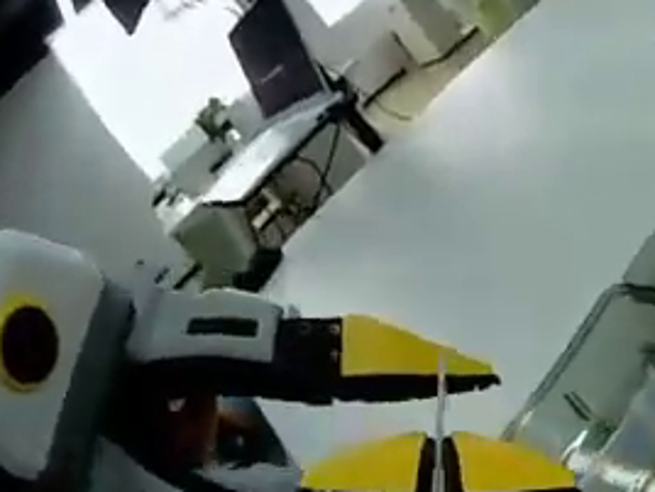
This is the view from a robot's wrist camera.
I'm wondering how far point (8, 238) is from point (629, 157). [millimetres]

423 millimetres

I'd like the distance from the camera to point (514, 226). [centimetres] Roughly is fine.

42 centimetres

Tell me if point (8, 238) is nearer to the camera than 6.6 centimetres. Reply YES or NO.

NO

